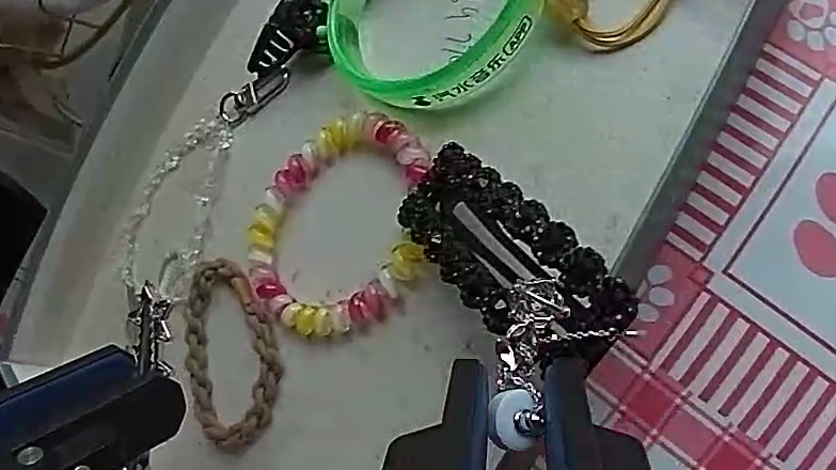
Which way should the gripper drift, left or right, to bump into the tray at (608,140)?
right
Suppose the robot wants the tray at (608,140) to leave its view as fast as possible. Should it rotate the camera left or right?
left
